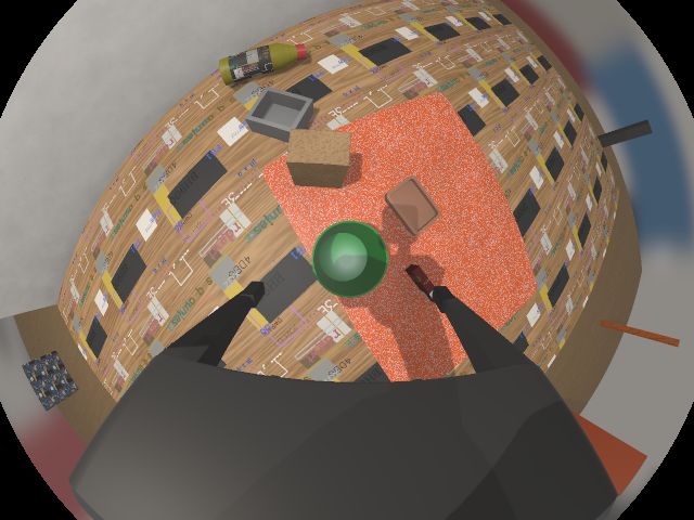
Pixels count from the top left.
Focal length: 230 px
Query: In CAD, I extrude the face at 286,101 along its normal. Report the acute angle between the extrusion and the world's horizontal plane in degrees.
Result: 2°
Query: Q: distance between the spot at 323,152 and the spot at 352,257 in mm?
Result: 140mm
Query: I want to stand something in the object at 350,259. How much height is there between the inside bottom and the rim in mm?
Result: 73mm
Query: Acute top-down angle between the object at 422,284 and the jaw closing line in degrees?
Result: 48°
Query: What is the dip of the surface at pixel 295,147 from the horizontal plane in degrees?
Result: 0°
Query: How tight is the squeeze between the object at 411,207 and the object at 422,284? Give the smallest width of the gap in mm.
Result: 41mm
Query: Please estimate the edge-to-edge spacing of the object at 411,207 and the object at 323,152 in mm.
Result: 61mm
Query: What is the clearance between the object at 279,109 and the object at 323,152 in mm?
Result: 24mm
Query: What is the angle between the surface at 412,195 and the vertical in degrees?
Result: 90°
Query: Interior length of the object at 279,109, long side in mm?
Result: 61mm
